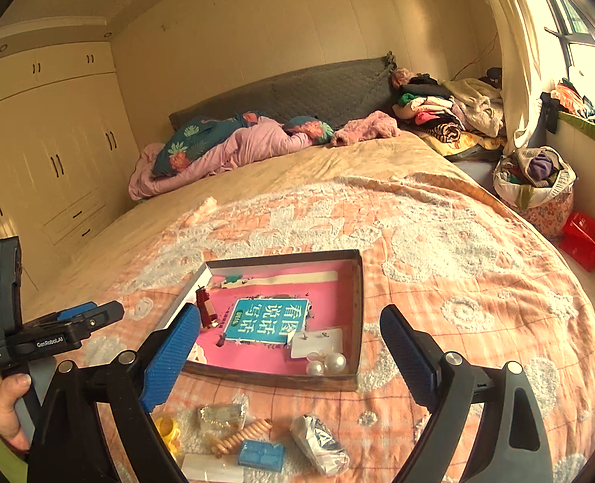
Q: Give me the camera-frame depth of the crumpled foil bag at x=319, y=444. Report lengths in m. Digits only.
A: 0.170
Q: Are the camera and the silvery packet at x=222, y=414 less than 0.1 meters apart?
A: no
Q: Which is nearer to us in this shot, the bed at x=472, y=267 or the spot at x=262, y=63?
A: bed at x=472, y=267
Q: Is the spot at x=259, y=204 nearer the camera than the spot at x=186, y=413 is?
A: no
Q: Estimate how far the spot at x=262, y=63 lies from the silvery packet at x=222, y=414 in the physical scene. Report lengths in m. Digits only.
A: 2.453
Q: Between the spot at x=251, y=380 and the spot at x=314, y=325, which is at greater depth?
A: spot at x=314, y=325
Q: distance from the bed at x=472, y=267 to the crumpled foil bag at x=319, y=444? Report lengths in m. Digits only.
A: 0.347
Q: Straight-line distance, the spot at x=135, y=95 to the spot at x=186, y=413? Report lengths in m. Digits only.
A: 3.181
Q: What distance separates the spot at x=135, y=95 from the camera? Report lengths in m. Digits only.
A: 2.039
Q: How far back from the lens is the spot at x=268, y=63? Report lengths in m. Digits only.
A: 1.815
